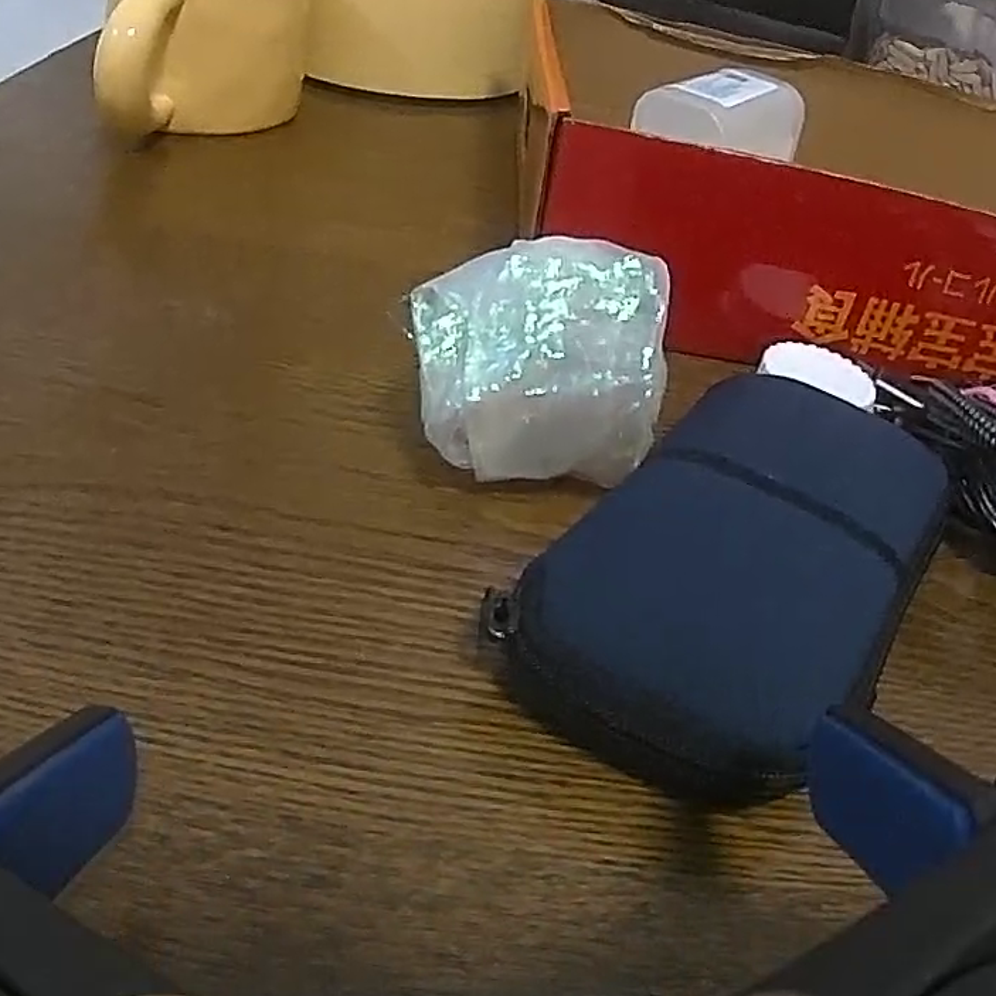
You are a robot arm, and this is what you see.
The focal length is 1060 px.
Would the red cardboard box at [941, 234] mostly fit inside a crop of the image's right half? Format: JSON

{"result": "yes"}

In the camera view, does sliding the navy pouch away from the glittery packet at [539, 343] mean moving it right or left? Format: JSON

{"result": "right"}

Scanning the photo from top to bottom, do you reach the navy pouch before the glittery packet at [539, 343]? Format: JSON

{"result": "no"}

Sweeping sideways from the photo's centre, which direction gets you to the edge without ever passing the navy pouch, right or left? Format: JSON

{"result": "left"}

